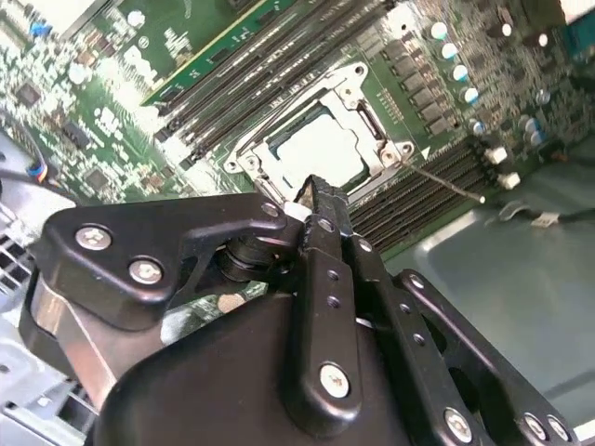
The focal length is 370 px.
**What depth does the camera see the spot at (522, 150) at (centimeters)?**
About 23.4 centimetres from the camera.

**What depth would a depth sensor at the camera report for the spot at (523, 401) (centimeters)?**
Looks like 8.4 centimetres.

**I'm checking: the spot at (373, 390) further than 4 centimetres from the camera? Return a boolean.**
true

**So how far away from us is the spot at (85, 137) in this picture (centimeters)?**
That's 22.2 centimetres.

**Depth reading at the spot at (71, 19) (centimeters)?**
18.9 centimetres or so.

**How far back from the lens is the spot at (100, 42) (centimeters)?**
It's roughly 20.0 centimetres from the lens.

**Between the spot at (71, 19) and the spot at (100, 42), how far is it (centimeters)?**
Best guess: 1.6 centimetres.

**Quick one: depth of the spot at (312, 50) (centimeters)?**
It's about 20.4 centimetres away.

